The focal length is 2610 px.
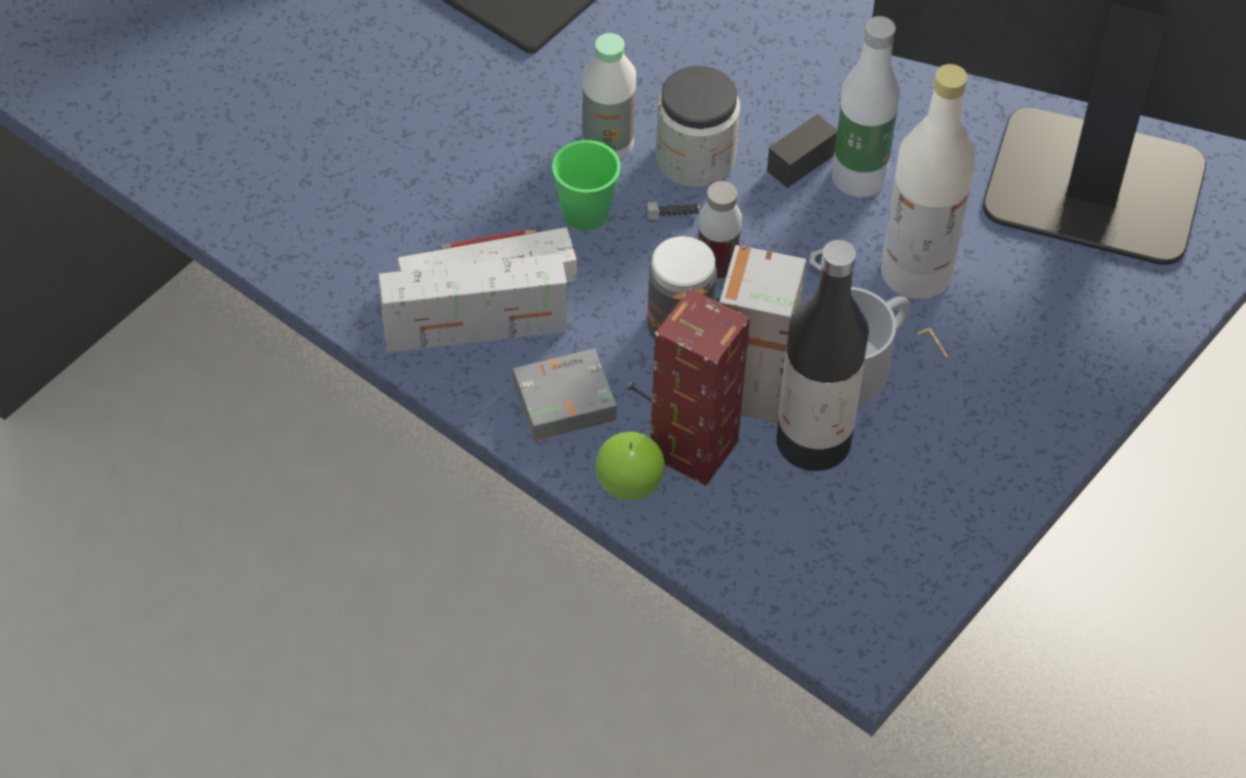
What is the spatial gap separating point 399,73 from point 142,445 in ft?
2.728

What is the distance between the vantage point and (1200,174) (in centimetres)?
282.3

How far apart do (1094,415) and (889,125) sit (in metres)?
0.371

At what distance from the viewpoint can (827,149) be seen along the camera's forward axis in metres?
2.821

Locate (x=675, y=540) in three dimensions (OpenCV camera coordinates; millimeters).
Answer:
(51, 148, 2550)

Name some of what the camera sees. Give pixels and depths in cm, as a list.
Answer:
- monitor [1117,85]: 264.7 cm
- block [801,151]: 279.3 cm

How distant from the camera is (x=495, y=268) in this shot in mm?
2636

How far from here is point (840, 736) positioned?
10.690ft

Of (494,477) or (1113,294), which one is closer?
(1113,294)

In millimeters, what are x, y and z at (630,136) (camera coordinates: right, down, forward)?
(8, -273, 2818)

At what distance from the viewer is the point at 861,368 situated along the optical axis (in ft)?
8.167

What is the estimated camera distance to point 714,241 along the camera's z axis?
267.2cm

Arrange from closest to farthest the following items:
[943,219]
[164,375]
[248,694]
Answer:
1. [943,219]
2. [248,694]
3. [164,375]

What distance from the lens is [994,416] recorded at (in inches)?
104.05

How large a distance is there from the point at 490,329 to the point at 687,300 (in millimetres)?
289

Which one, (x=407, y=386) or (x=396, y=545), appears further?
(x=396, y=545)

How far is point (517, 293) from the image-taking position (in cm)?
262.9

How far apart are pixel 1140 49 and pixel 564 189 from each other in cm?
60.3
